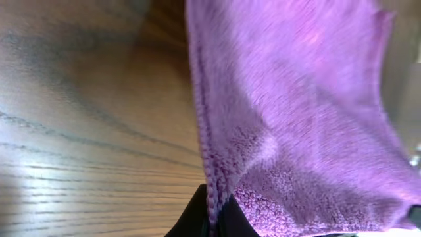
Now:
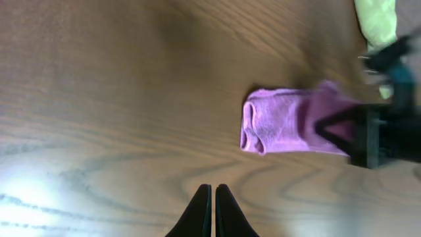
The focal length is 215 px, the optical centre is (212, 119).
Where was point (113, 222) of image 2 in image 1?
[103, 147]
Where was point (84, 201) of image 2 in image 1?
[53, 104]
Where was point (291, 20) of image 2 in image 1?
out of view
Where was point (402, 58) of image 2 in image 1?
out of view
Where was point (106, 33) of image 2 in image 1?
out of view
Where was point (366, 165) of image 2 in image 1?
moved
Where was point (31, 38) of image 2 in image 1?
out of view
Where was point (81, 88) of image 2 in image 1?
out of view
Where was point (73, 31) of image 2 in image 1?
out of view
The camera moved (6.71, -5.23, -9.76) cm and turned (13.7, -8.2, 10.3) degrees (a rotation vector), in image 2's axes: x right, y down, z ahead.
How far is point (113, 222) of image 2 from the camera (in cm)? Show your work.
Match in image 1: (103, 147)
Lens distortion: small
With the camera's turn undone = (103, 147) rotated by (-13.7, 8.2, -10.3) degrees = (144, 216)
Disparity in x = 144 - 113 = 31 px
Pixels from centre = 144 - 212 = -68 px
Depth = (focal length * move right - pixels from centre * move ahead) / disparity = (215 * 6.71 - (-68) * (-9.76)) / 31 = (1442.65 - 663.68) / 31 = 778.97 / 31 = 25.1 cm
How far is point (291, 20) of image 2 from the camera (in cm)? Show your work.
Match in image 1: out of view, so can't triangulate
Estimated depth ~ 37.5 cm
